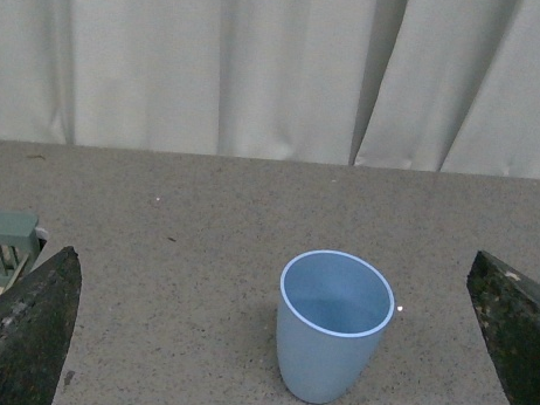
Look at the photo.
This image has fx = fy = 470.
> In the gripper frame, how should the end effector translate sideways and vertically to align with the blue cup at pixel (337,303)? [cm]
right 7.6, down 20.3
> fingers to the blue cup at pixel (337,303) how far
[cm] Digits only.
29.0
